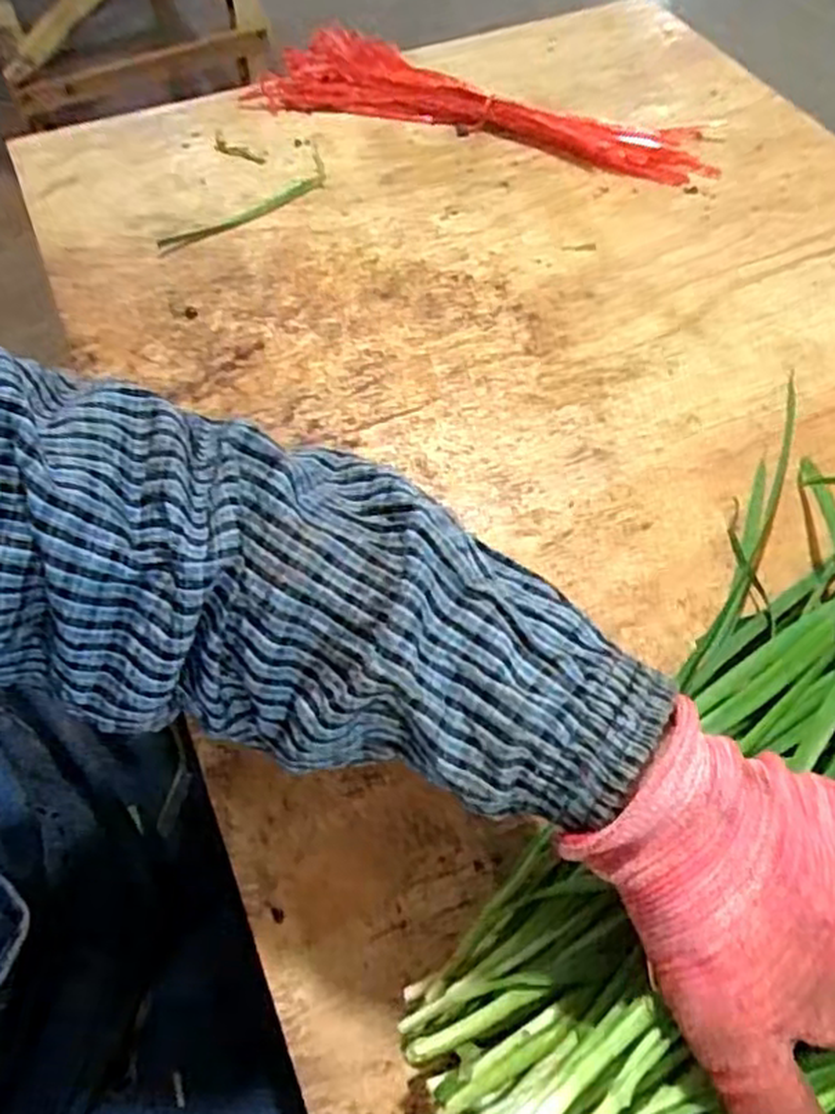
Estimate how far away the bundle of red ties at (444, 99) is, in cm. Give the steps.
Edge pixels: (259, 80), (718, 170)
Actual size ~ 36.9 cm
Size in the image = sqrt((718 - 259)**2 + (170 - 80)**2) = 468 px
Focal length ~ 800 px
Distance = focal length * actual size / size in the image = 800 * 36.9 / 468 = 63.1 cm
